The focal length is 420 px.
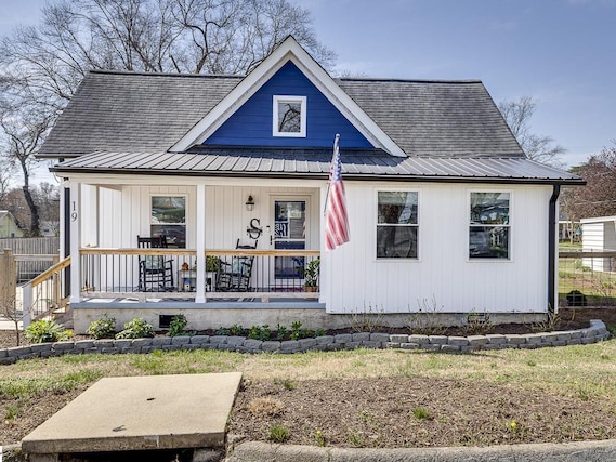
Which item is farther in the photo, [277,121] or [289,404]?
[277,121]

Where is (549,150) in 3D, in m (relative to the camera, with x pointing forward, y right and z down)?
(42.63, 23.90, -7.94)

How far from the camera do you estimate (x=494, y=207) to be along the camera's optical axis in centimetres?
858

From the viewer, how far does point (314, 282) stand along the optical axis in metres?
8.90

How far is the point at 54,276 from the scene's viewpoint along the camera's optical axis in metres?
8.49

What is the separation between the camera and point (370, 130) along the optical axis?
32.3 feet

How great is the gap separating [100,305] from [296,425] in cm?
547

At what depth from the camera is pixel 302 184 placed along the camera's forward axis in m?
8.11

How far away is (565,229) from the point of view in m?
42.7

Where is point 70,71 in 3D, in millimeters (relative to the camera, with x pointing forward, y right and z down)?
(24313, -13735, -9218)

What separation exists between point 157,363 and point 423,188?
570 cm

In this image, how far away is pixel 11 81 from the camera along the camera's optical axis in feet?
77.0

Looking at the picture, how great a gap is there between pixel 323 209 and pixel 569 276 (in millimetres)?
11864

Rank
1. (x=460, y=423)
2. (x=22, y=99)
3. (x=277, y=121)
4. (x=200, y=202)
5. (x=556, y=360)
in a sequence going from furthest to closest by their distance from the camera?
(x=22, y=99)
(x=277, y=121)
(x=200, y=202)
(x=556, y=360)
(x=460, y=423)

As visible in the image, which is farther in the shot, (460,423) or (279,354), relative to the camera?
(279,354)

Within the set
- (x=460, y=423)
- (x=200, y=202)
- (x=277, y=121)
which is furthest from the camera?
(x=277, y=121)

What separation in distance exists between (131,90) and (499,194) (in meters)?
10.1

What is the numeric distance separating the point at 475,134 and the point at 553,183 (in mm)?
3507

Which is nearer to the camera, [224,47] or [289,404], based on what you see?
[289,404]

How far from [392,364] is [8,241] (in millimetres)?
17196

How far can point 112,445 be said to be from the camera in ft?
11.8

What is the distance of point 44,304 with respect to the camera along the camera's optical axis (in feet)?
33.1

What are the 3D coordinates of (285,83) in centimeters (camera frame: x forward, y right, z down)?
(988, -53, -343)
